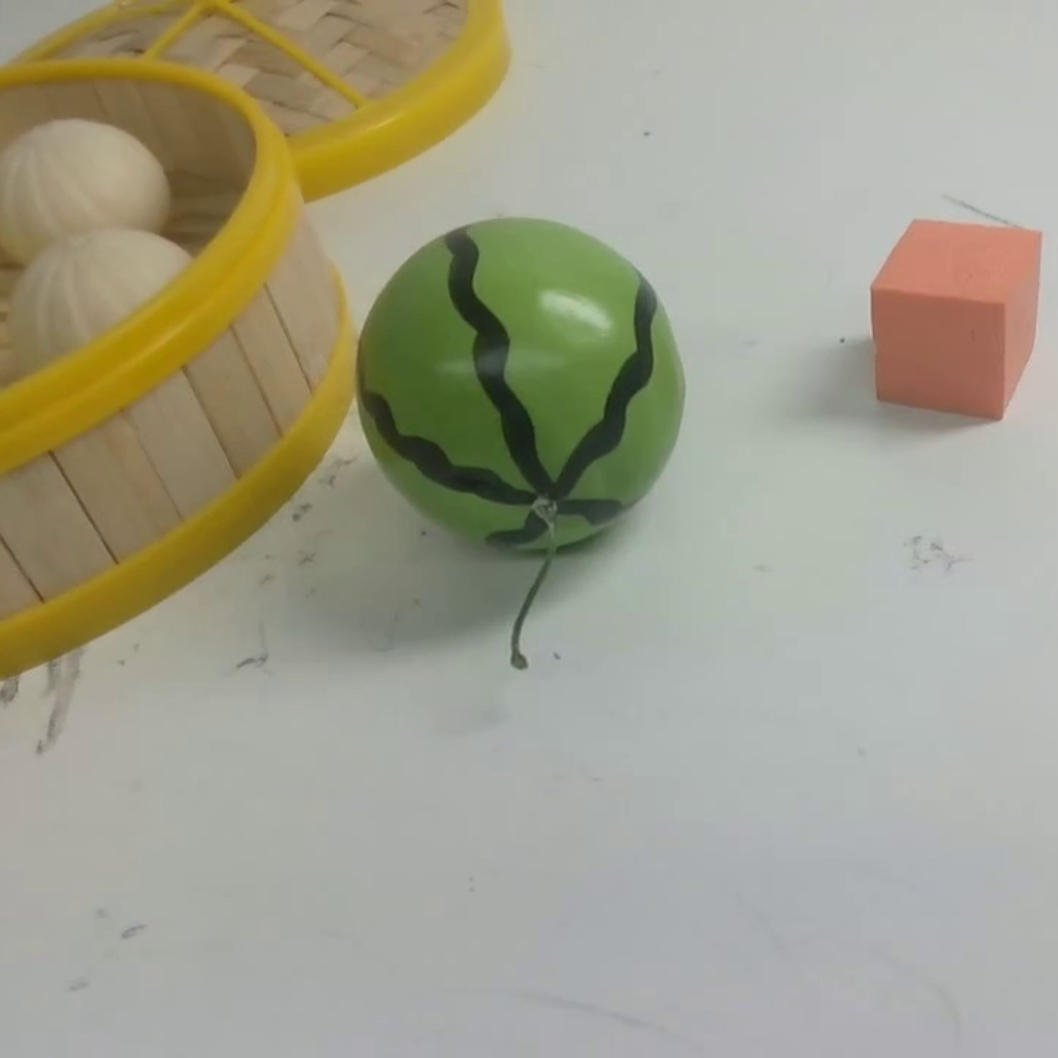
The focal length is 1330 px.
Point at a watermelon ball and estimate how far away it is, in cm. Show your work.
Location: (520, 379)
Edge pixels: (427, 244), (613, 520)
Size in the image = √((613 - 427)² + (520 - 244)²) = 333 px
True size ≈ 7.2 cm
Distance = focal length × true size / size in the image = 1330 × 7.2 / 333 = 28.8 cm
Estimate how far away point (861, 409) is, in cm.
34.7
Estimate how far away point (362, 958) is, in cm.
24.8
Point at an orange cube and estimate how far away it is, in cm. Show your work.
Location: (957, 281)
Edge pixels: (943, 410), (961, 224)
Size in the image = √((961 - 943)² + (410 - 224)²) = 187 px
True size ≈ 4.7 cm
Distance = focal length × true size / size in the image = 1330 × 4.7 / 187 = 33.4 cm
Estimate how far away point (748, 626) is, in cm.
29.5
